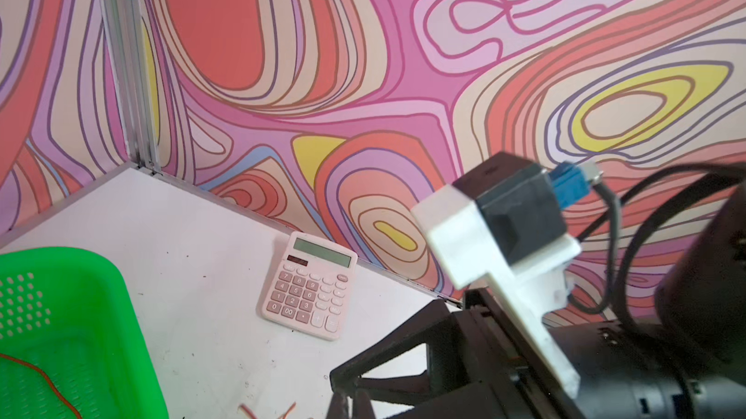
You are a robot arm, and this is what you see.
Check whether the width of the calculator is under 0.2 meters.
yes

which of the green basket and the calculator does the camera see from farther away
the calculator

